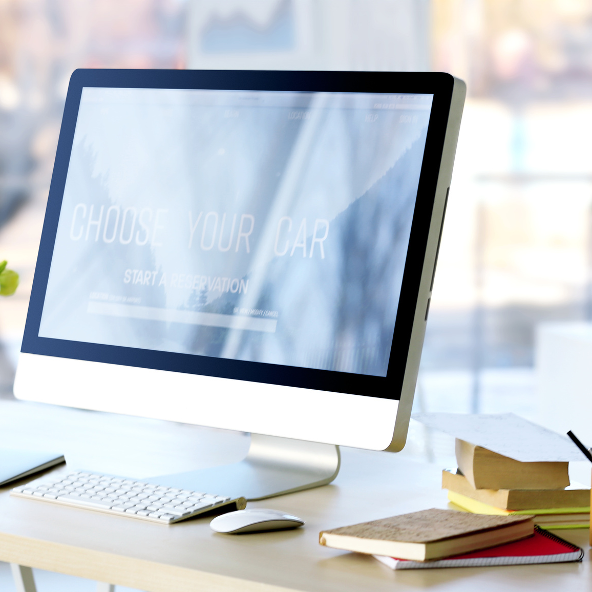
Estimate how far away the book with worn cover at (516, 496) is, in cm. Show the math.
Edges: (441, 486), (589, 504)
Real size ~ 17.1 cm
Size in the image = sqrt((589 - 441)**2 + (504 - 486)**2) = 149 px
Focal length ~ 2630 px
Distance = focal length * real size / size in the image = 2630 * 17.1 / 149 = 301.8 cm
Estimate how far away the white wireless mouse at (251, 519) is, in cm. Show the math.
Edges: (209, 526), (298, 518)
Real size ~ 10.1 cm
Size in the image = sqrt((298 - 209)**2 + (526 - 518)**2) = 89 px
Distance = focal length * real size / size in the image = 2630 * 10.1 / 89 = 298.5 cm
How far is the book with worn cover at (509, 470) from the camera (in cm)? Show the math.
Edges: (456, 459), (570, 483)
Real size ~ 13.4 cm
Size in the image = sqrt((570 - 456)**2 + (483 - 459)**2) = 116 px
Distance = focal length * real size / size in the image = 2630 * 13.4 / 116 = 303.8 cm
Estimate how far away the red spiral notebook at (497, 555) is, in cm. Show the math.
Edges: (374, 556), (579, 547)
Real size ~ 22.5 cm
Size in the image = sqrt((579 - 374)**2 + (556 - 547)**2) = 205 px
Distance = focal length * real size / size in the image = 2630 * 22.5 / 205 = 288.7 cm
